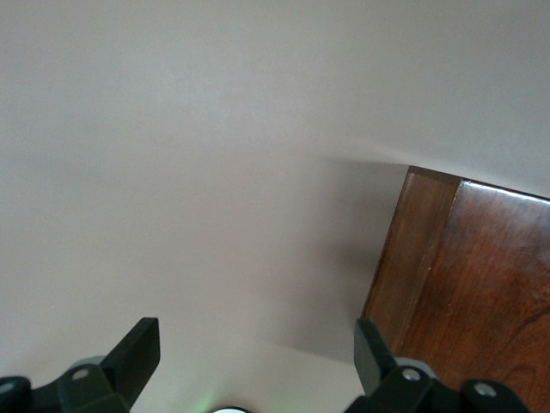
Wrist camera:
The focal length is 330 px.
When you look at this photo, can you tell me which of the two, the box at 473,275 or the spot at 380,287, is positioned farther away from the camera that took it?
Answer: the spot at 380,287
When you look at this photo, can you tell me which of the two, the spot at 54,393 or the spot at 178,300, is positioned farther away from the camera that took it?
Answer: the spot at 178,300
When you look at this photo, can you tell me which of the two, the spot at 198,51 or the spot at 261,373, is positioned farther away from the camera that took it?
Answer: the spot at 261,373
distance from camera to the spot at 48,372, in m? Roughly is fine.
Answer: 0.74 m
